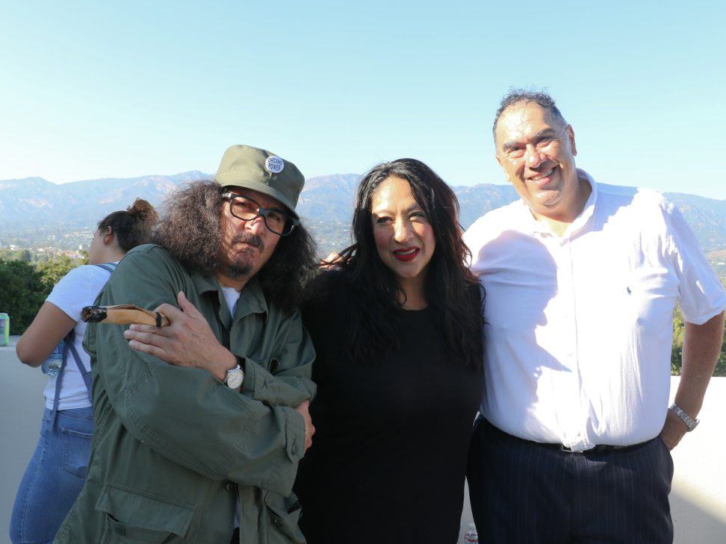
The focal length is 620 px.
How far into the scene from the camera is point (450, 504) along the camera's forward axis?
1.96 metres

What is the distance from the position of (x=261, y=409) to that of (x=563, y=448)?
98 centimetres

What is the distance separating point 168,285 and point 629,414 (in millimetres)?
1394

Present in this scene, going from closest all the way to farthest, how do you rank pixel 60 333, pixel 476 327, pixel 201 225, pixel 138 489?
pixel 138 489 < pixel 201 225 < pixel 476 327 < pixel 60 333

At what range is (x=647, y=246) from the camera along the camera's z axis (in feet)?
6.51

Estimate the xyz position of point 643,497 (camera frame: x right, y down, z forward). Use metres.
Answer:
(0.85, 0.68, 1.87)

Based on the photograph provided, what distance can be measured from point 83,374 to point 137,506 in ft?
4.04

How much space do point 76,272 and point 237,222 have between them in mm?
1107

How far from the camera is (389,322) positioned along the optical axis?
6.51 ft

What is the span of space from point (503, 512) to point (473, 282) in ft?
2.50

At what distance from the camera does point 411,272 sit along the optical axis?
207 centimetres

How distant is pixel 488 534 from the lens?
6.63ft

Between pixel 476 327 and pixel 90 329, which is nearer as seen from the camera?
pixel 90 329

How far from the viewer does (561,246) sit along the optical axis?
2037mm

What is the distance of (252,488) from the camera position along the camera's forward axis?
5.20 feet

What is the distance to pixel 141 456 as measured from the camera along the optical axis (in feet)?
4.82

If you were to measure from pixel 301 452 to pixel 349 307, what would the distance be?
1.84ft

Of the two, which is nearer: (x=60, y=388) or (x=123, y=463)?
(x=123, y=463)

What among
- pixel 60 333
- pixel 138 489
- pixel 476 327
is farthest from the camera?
pixel 60 333

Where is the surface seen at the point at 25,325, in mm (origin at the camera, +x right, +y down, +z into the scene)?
(-10001, 1592, 18489)

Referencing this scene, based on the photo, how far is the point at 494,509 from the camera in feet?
6.60

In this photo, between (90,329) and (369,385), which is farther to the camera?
(369,385)

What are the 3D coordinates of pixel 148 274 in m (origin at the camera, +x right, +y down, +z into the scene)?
(-0.54, 0.01, 1.57)
